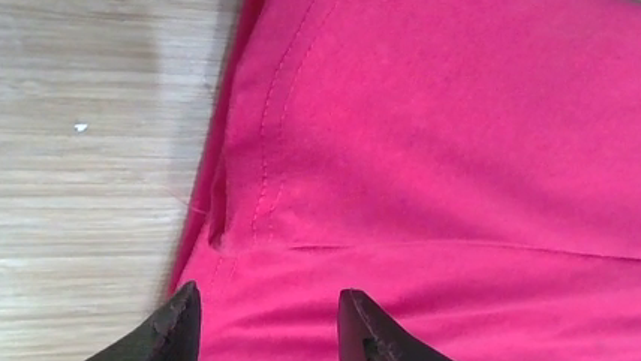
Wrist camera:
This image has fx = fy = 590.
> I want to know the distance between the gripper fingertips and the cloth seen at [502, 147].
12.0 cm
